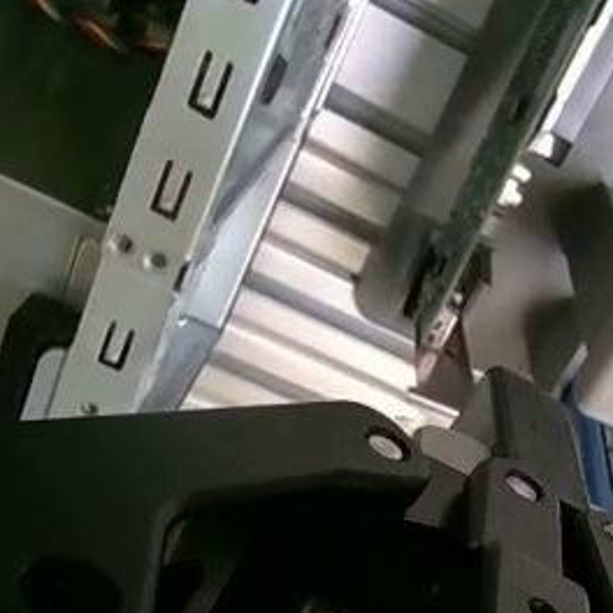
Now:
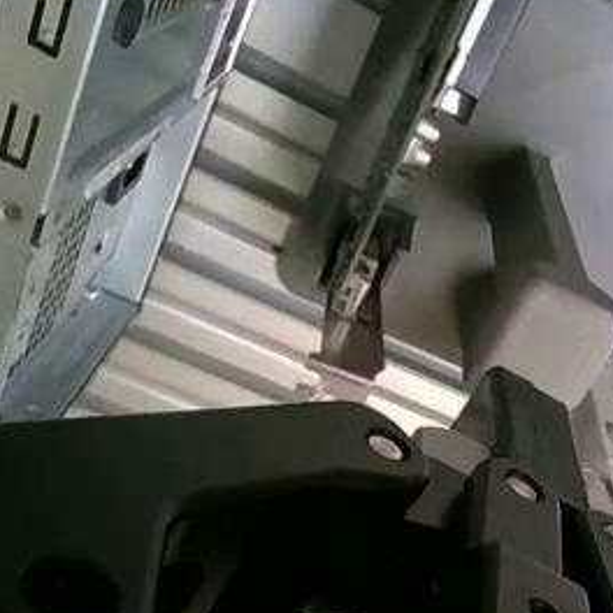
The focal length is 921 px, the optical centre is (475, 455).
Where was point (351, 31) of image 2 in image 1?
[437, 70]
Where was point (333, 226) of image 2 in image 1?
[418, 259]
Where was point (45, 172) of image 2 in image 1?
[192, 224]
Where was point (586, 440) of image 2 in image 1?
out of view
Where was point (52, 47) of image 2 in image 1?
[209, 109]
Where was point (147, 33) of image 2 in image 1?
[281, 90]
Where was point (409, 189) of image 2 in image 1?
[498, 226]
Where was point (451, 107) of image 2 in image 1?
[544, 150]
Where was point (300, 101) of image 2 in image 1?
[385, 136]
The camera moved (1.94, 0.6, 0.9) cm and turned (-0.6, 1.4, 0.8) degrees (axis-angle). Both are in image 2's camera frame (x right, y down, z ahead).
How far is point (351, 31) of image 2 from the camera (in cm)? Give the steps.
In image 1: (437, 70)
Lens distortion: small
Without the rotation = (437, 70) rotated by (0.6, -1.4, -0.8) degrees = (409, 59)
Disparity in x = 409 - 351 = 58 px
Pixels from centre = 409 - 475 = -66 px
Depth = (focal length · move right - pixels from centre · move ahead) / disparity = (921 · 1.94 - (-66) · 0.9) / 58 = (1786.74 - (-59.4)) / 58 = 1846.14 / 58 = 31.8 cm
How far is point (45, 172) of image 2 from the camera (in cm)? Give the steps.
In image 1: (192, 224)
Lens distortion: small
Without the rotation = (192, 224) rotated by (0.6, -1.4, -0.8) degrees = (163, 216)
Disparity in x = 163 - 45 = 118 px
Pixels from centre = 163 - 475 = -312 px
Depth = (focal length · move right - pixels from centre · move ahead) / disparity = (921 · 1.94 - (-312) · 0.9) / 118 = (1786.74 - (-280.8)) / 118 = 2067.54 / 118 = 17.5 cm
